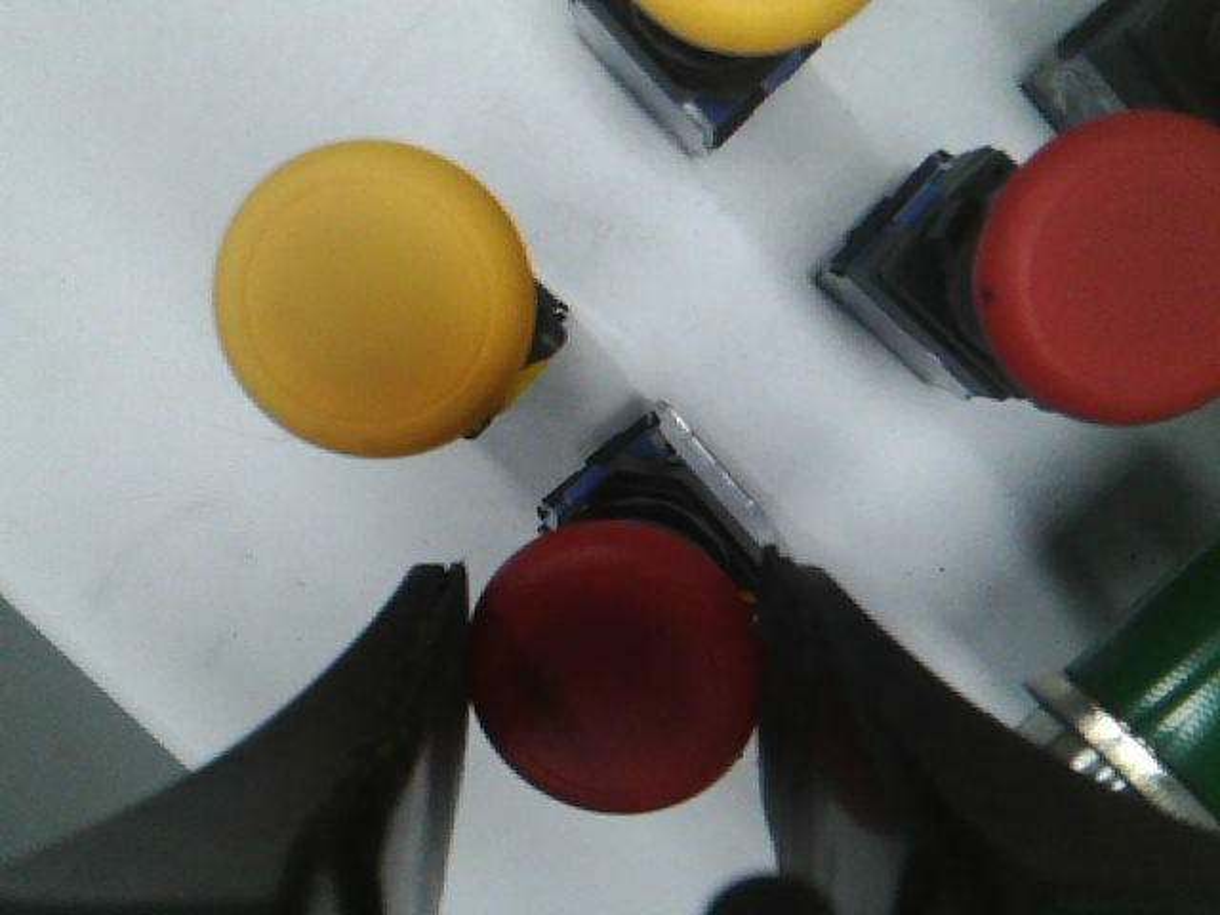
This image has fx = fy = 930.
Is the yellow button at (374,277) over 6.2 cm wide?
No
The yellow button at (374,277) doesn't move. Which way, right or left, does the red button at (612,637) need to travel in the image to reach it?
left
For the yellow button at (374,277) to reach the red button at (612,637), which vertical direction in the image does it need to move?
down
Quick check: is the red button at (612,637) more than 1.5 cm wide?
Yes
